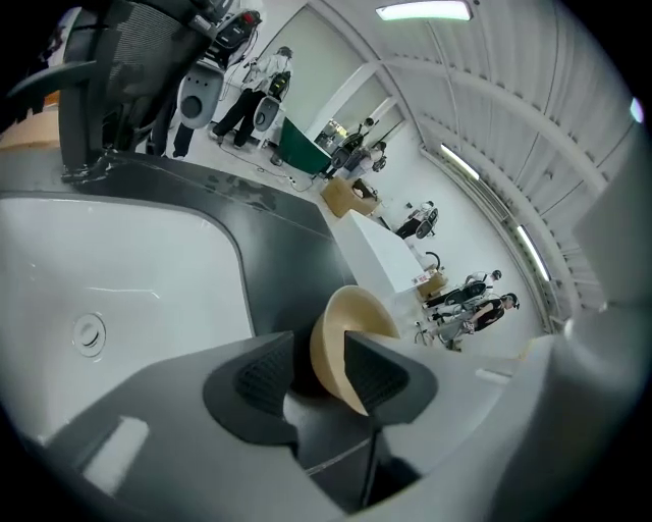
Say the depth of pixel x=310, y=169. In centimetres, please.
280.7 centimetres
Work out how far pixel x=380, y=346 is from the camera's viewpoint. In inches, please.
3.2 inches
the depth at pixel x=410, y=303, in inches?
99.0 inches
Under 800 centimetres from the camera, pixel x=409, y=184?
yes
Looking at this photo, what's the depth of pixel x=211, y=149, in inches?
54.5 inches
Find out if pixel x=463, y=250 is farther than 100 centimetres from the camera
yes
